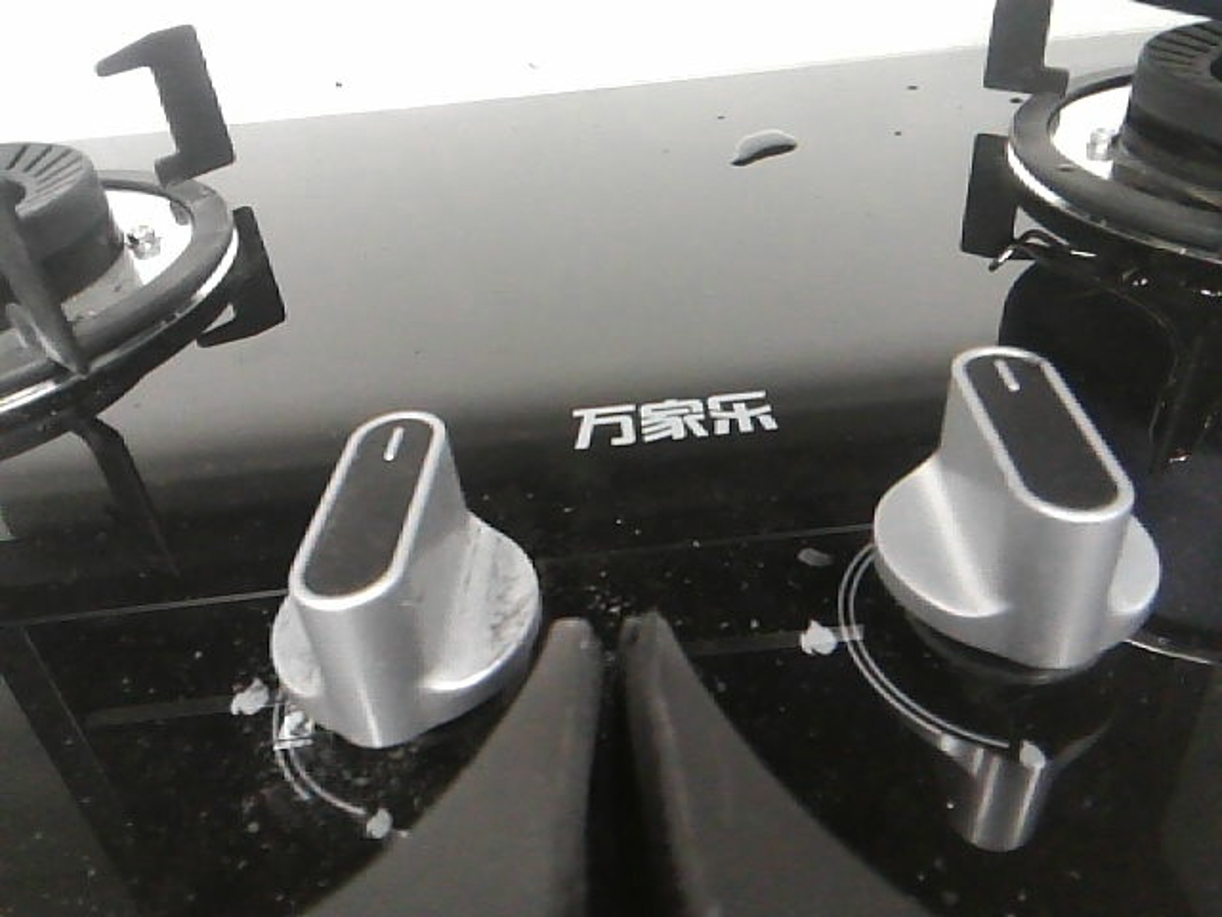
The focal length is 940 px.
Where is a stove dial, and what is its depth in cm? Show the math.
Pixel: (1012, 543)
Edges: (968, 644), (1087, 418)
Size in pixels = √((1087 − 968)² + (644 − 418)²) = 255 px
True size ≈ 4.1 cm
Distance from the camera = focal length × true size / size in pixels = 940 × 4.1 / 255 = 15.1 cm
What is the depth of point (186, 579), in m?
0.196
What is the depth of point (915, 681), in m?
0.159
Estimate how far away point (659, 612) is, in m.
0.176
